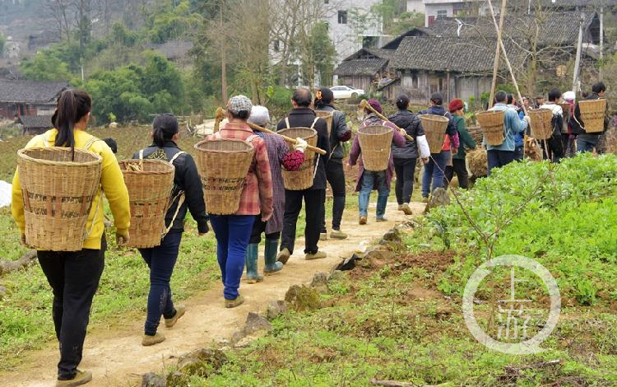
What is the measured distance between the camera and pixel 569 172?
1038cm

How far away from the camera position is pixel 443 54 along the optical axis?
4647 cm

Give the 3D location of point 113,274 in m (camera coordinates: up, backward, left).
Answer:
(-0.92, -9.30, 2.22)

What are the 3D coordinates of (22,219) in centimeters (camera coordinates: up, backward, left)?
(-18, -556, 194)

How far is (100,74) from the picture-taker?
193 ft

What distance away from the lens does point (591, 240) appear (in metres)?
7.55

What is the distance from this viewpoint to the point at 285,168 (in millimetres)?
8109

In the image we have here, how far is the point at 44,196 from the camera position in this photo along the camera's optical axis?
16.9 ft

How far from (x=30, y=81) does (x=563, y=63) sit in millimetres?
41686

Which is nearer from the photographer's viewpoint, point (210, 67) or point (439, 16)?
point (210, 67)

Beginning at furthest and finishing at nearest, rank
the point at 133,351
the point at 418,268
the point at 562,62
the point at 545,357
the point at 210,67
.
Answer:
the point at 210,67 > the point at 562,62 > the point at 418,268 > the point at 133,351 > the point at 545,357

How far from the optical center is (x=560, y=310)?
6238 mm

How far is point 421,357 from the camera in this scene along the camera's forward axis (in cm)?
521

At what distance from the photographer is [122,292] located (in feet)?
28.0

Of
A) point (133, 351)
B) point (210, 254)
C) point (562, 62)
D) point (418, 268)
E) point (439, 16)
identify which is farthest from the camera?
point (439, 16)

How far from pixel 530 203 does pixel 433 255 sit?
1.58m

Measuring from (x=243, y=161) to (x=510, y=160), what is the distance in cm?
763

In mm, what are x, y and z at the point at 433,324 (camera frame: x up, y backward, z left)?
(-951, -5977, -915)

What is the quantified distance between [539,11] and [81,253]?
31.0 m

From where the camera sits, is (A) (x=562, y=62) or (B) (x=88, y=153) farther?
(A) (x=562, y=62)

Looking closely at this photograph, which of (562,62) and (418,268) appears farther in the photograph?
(562,62)

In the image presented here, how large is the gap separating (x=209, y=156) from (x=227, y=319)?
4.79ft

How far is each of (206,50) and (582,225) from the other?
1878 inches
